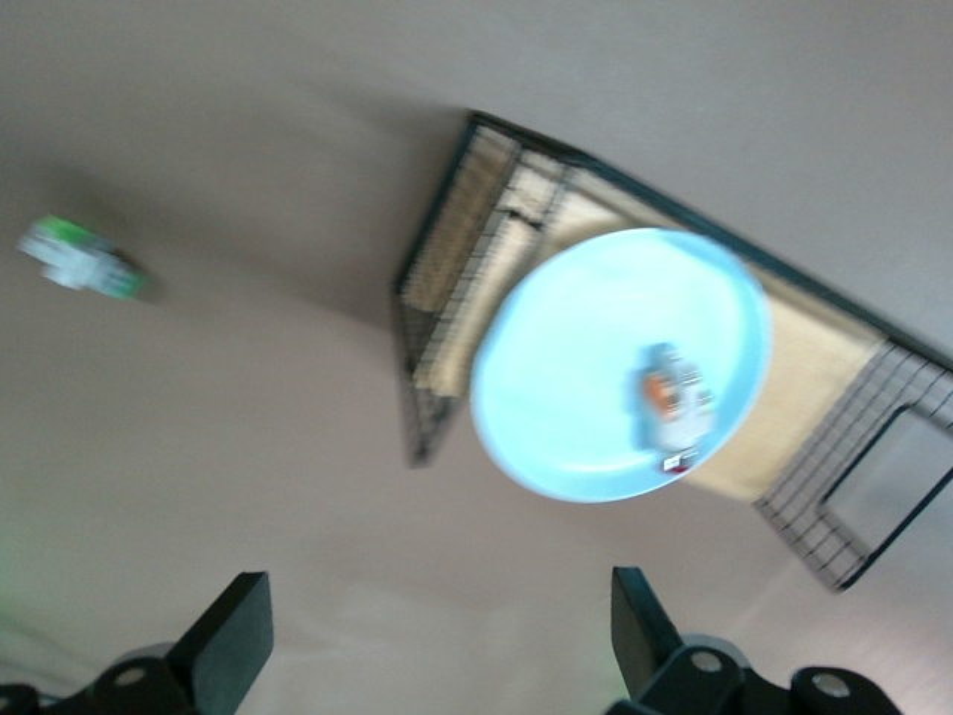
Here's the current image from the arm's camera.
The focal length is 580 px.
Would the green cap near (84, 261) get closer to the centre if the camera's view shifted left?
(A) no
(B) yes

B

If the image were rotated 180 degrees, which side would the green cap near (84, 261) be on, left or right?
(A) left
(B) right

B

